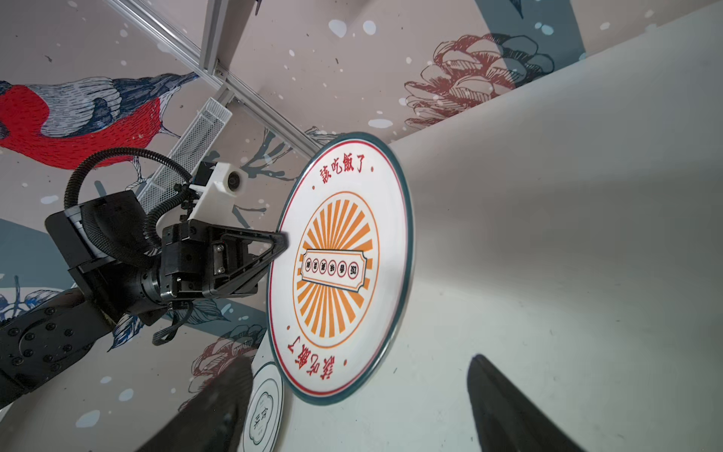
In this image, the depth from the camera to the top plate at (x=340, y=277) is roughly 17.9 cm.
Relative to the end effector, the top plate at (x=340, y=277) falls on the left.
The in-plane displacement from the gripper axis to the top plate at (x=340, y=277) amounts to 1.2 cm left and 2.6 cm down.
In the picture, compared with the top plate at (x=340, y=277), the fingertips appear lower.
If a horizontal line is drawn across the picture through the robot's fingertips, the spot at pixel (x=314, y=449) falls below it.
